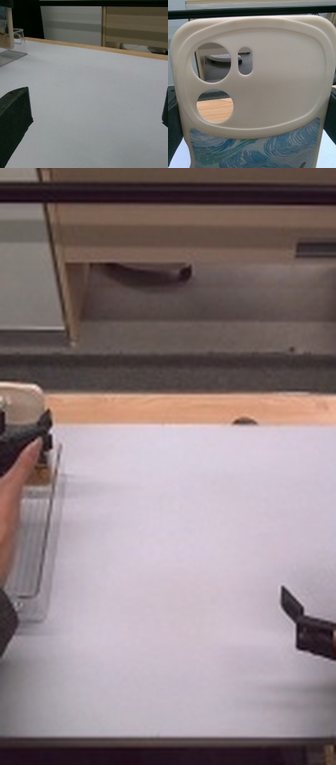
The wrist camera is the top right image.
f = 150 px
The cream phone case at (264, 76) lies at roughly 7.2 cm from the camera.
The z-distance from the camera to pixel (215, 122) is 7.6 cm.
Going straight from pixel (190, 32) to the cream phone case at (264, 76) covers 3.8 cm.
